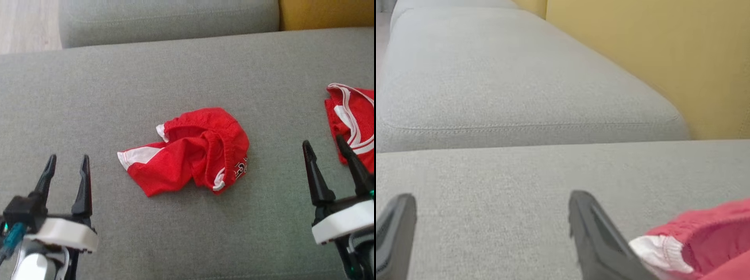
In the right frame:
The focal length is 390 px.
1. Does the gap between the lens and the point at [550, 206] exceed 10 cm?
Yes
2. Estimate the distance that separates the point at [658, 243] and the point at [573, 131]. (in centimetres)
38.9
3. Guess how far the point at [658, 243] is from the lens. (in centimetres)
26.1
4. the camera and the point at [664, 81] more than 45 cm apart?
Yes
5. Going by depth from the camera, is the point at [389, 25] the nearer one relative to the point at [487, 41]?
No
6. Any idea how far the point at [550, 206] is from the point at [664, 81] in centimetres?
60.6
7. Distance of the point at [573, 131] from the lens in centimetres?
63.9
